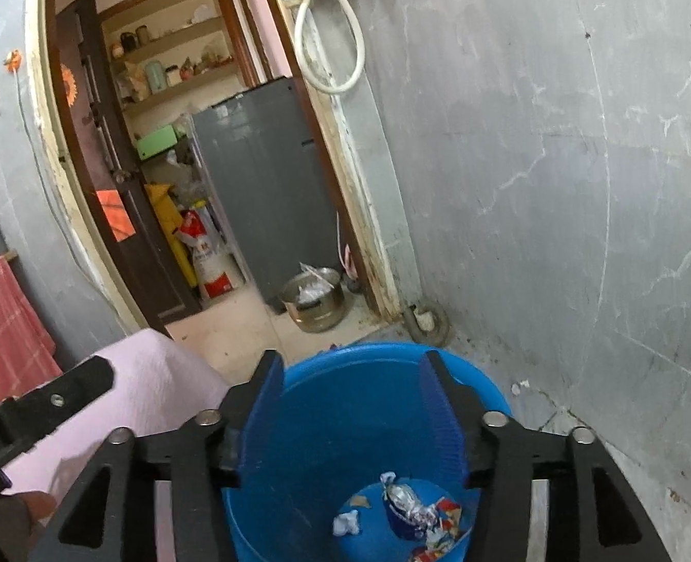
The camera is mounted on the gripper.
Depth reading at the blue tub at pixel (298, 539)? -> 282 millimeters
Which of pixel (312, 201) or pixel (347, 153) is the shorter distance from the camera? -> pixel (347, 153)
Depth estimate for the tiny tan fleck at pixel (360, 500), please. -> 412 millimeters
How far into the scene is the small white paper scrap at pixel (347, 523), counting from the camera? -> 377 millimeters
